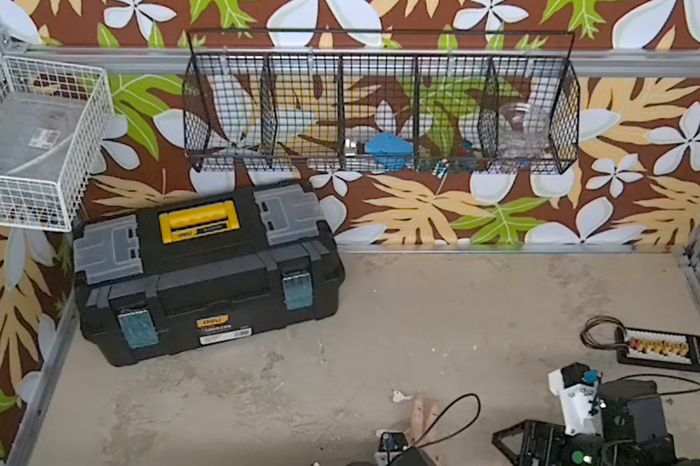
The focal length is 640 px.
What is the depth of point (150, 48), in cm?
95.0
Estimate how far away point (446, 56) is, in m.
0.934
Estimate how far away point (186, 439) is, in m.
0.986
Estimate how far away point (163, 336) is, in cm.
100.7
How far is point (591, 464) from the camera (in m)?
0.742
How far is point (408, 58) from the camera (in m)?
0.933
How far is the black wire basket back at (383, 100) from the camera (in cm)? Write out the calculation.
Endpoints: (383, 30), (383, 170)
Real span ≈ 21.2 cm
Span in pixels = 170 − 30 = 140 px
Depth = focal length × real span ÷ span in pixels = 640 × 21.2 ÷ 140 = 96.9 cm
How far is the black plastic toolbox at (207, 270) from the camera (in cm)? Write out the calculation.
Endpoints: (192, 198), (222, 342)
Real span ≈ 24.0 cm
Span in pixels = √((222 − 192)² + (342 − 198)²) = 147 px
Depth = focal length × real span ÷ span in pixels = 640 × 24.0 ÷ 147 = 104.5 cm
